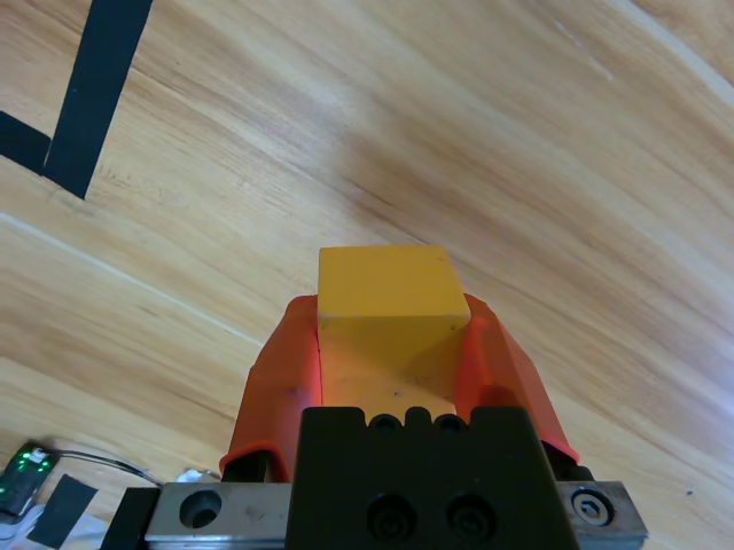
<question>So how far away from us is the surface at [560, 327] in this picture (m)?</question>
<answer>I'd estimate 0.236 m.</answer>
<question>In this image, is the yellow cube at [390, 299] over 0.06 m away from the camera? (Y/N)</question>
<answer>Y</answer>
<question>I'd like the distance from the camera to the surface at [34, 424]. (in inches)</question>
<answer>I'd estimate 11.0 in.</answer>
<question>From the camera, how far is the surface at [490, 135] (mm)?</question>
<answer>Approximately 191 mm.</answer>
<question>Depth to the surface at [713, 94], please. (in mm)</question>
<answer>I'd say 180 mm.</answer>
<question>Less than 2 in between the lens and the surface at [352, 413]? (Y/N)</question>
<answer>N</answer>
